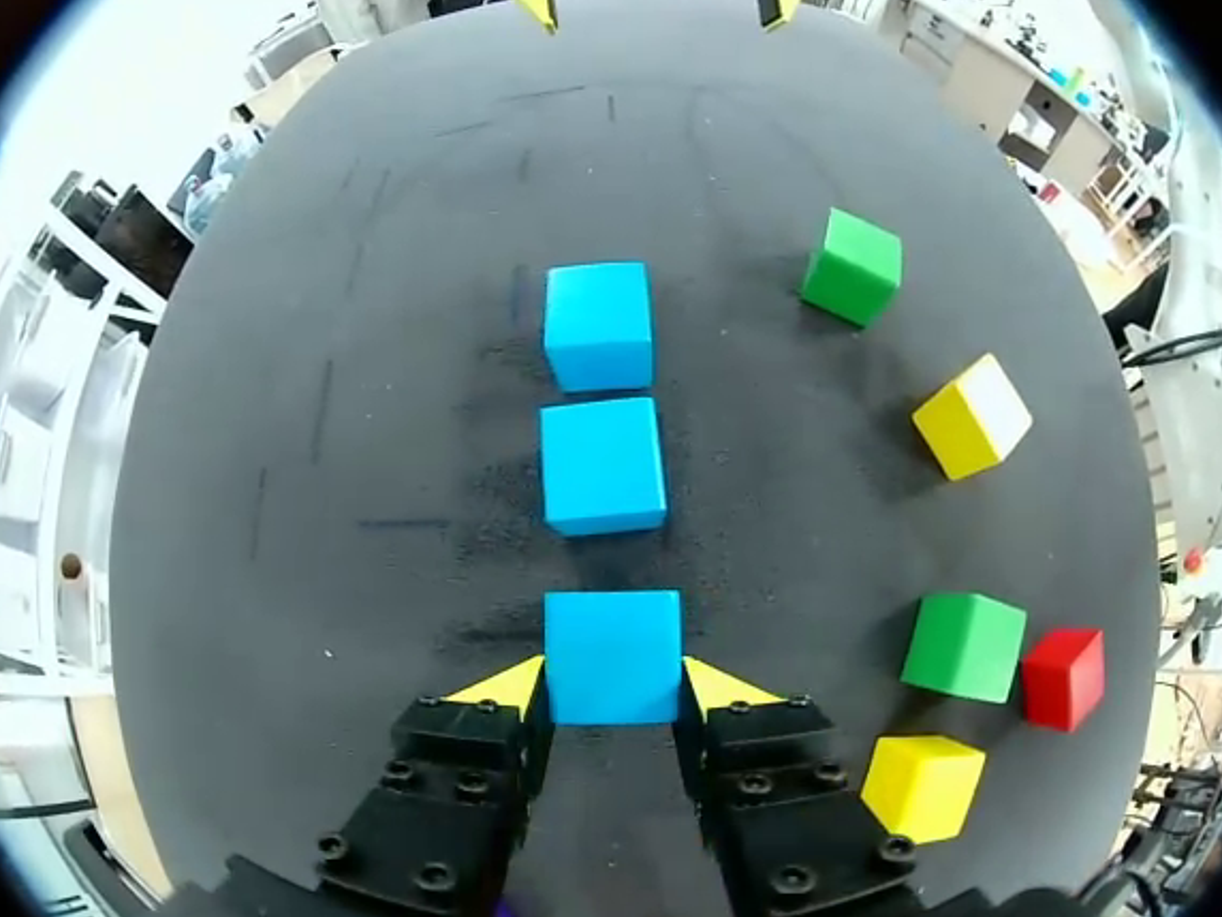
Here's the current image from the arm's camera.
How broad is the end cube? 32 millimeters
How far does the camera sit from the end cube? 99 millimeters
